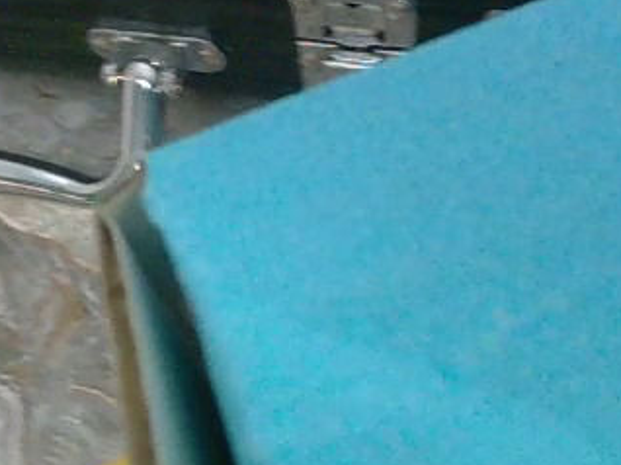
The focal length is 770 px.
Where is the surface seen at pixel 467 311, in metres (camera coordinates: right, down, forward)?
(0.012, 0.006, 0.061)

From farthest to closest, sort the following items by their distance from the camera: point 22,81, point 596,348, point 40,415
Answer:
point 22,81 → point 40,415 → point 596,348

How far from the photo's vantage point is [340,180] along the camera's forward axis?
0.07 metres

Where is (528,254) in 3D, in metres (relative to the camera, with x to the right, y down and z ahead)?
(0.018, 0.002, 0.063)

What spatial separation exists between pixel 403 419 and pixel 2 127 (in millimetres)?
188

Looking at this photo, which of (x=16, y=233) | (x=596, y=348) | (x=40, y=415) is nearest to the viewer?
(x=596, y=348)

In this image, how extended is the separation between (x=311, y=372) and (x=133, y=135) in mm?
133

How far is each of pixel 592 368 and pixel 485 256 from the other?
0.038ft

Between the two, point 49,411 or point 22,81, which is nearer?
point 49,411

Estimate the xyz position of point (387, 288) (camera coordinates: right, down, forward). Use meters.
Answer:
(0.006, 0.004, 0.063)

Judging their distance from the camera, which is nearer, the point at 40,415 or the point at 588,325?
the point at 588,325

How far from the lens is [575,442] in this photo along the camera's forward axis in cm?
5.6

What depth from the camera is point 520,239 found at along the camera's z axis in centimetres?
6.4

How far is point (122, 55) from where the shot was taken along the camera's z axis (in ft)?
0.60

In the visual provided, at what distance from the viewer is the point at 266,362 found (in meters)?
0.06

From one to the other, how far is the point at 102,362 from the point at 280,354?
4.86 inches

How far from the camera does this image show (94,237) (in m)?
0.19

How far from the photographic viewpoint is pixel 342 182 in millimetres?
69

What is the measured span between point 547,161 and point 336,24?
0.11 meters

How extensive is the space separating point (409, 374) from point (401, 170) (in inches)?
0.73

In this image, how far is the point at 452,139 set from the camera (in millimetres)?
70

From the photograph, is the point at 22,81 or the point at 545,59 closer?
the point at 545,59

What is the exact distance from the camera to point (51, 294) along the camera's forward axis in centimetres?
18.5
